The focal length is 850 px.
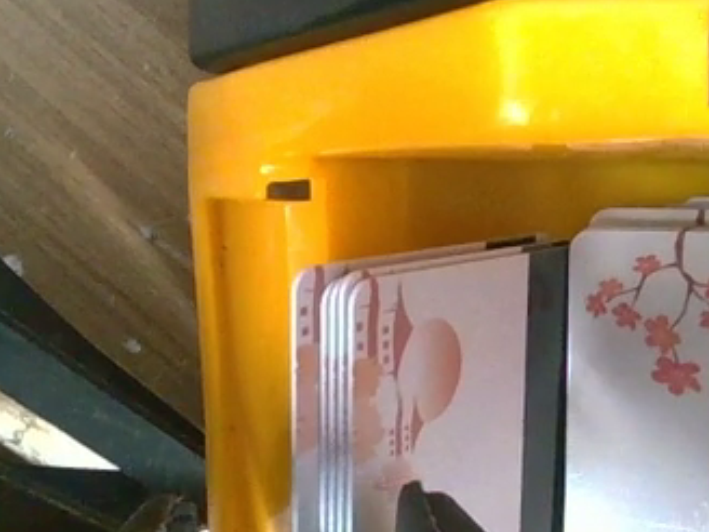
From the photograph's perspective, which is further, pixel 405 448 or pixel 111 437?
pixel 111 437

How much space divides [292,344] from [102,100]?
7.4 cm

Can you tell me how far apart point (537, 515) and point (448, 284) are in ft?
0.14

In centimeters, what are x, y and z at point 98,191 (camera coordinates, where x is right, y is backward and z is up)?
(-4.5, -14.7, 1.3)

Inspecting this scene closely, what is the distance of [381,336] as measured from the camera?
95mm

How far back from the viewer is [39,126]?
14.7 centimetres

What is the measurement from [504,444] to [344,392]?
33mm

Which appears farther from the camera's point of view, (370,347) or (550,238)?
(550,238)

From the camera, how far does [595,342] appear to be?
0.404 ft

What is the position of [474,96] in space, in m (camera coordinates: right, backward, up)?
(0.008, -0.060, 0.012)

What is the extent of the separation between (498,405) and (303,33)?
5.8cm

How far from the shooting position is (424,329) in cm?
10.1

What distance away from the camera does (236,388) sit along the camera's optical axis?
10.8cm

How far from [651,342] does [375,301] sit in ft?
0.16

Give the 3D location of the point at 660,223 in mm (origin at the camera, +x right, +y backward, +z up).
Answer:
(42, -120, 6)

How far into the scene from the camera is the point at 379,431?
96 millimetres

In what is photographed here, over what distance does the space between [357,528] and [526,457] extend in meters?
0.04

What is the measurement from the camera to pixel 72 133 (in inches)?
5.76

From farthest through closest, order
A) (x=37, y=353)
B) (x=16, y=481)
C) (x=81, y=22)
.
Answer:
(x=81, y=22)
(x=37, y=353)
(x=16, y=481)

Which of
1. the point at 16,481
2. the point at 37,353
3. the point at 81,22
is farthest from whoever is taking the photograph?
the point at 81,22

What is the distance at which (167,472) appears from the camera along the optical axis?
4.96 inches

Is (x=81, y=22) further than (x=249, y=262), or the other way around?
(x=81, y=22)

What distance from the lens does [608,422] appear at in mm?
123
